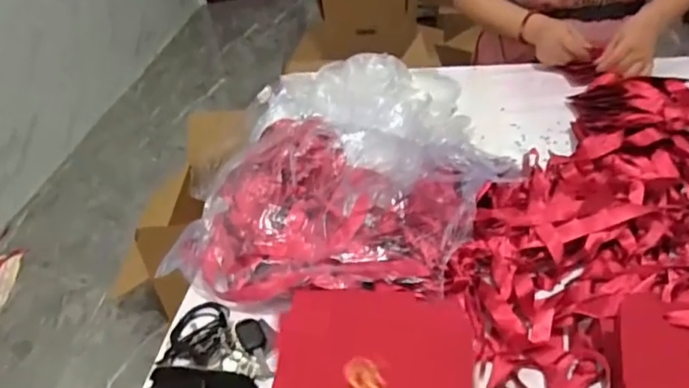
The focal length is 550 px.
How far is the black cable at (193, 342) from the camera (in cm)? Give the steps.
Endpoints: (156, 364), (228, 308)
Actual size ≈ 10.9 cm
Apparent size = √((228 − 156)² + (364 − 308)²) = 91 px
Depth = focal length × actual size ÷ apparent size = 550 × 10.9 ÷ 91 = 65.9 cm
